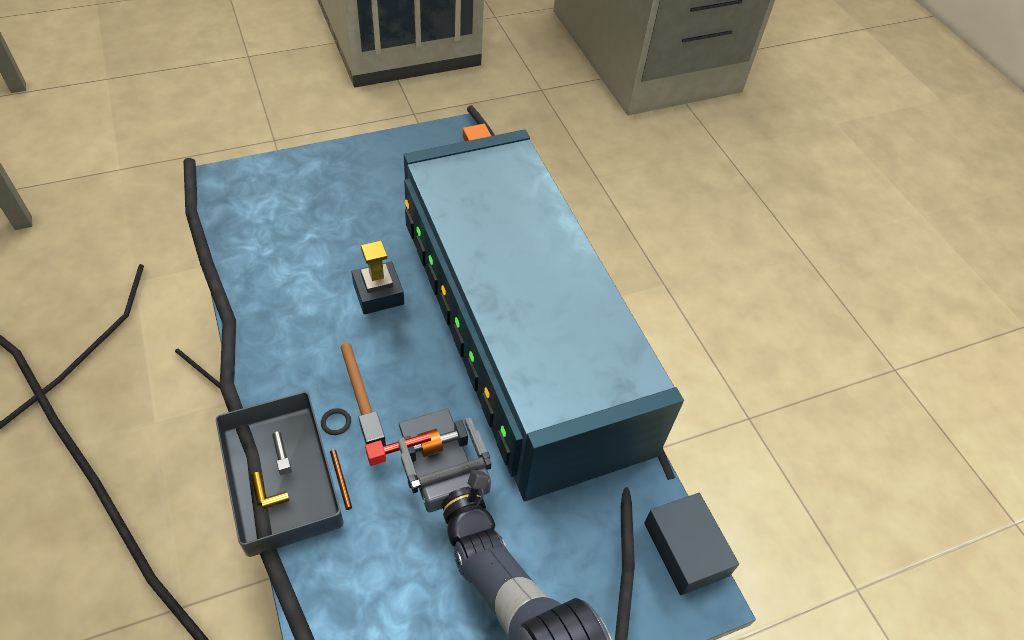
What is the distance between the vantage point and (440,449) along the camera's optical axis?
1.45m

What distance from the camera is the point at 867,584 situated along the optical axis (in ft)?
7.57

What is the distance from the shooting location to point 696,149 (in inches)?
134.70

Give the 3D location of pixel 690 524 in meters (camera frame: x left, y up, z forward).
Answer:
(-0.310, -0.355, 1.378)

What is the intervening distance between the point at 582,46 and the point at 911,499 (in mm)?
2446

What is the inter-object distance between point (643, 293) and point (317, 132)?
152.6 cm

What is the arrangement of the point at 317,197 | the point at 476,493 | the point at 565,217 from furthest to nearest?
the point at 317,197 → the point at 565,217 → the point at 476,493

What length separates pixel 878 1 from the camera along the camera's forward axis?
424.8 centimetres

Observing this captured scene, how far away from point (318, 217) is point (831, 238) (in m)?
2.16

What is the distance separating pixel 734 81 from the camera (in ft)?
11.85

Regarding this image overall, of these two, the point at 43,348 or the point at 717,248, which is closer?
the point at 43,348

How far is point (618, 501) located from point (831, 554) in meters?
1.22

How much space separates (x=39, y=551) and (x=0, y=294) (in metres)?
1.00

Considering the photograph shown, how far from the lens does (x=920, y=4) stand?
425.7 centimetres

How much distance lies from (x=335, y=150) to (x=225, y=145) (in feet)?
4.89

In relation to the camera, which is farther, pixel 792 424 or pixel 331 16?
pixel 331 16

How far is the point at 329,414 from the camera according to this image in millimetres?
1522

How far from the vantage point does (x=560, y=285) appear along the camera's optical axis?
1.50 meters

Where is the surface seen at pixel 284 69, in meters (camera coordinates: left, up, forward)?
(1.022, 1.125, 3.569)

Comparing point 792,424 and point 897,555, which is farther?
point 792,424

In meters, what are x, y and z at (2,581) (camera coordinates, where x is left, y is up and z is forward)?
(1.381, -0.709, 2.154)

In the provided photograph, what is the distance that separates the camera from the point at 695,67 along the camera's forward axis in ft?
11.30

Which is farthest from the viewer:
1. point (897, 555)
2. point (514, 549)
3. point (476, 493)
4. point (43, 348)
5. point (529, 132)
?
point (529, 132)
